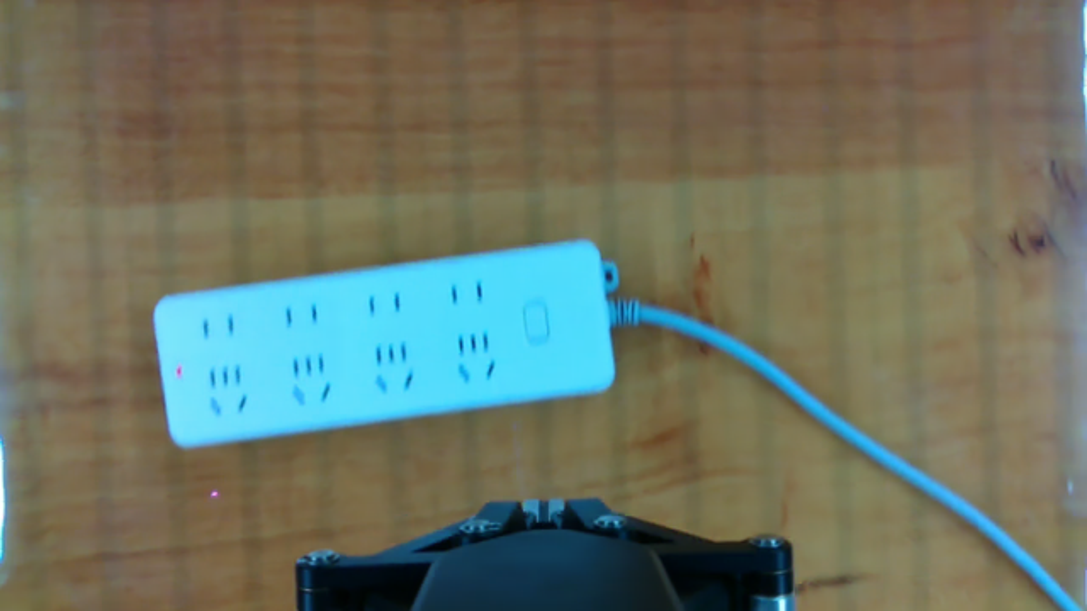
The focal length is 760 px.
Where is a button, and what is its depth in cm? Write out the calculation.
Location: (540, 319)
Endpoints: (535, 299), (535, 343)
Size in the image = 343 − 299 = 44 px
Actual size ≈ 2.2 cm
Distance = focal length × actual size ÷ size in the image = 760 × 2.2 ÷ 44 = 38.0 cm
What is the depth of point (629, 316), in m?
0.40
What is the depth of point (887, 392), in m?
0.41
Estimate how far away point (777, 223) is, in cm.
41.3
